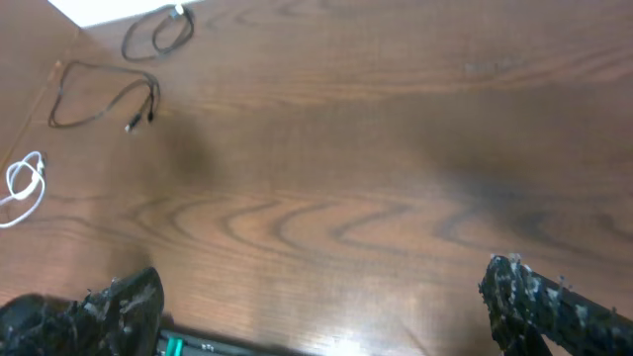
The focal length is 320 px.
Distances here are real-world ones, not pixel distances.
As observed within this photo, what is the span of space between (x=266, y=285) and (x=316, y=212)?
12.6 centimetres

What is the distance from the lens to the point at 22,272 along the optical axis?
2.087 feet

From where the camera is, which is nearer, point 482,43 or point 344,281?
point 344,281

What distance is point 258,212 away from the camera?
508 millimetres

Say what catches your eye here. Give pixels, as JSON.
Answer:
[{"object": "small black cable", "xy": [189, 30]}]

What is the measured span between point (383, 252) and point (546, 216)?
19.7 cm

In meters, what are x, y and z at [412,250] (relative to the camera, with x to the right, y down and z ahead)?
(0.128, 0.095, 0.411)

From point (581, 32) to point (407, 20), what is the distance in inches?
9.79

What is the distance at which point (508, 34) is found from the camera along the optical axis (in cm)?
48.4

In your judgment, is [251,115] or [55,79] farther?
[55,79]

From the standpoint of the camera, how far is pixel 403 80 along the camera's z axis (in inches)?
20.21

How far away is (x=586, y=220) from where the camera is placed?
14.21 inches

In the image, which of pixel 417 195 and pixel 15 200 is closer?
pixel 417 195

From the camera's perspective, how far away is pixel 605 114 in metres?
0.396

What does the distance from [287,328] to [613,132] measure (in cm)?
47.6

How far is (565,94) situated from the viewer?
42.2 cm

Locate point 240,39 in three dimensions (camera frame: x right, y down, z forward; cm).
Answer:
(-15.6, -29.6, 68.9)

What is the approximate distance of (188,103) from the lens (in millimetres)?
664
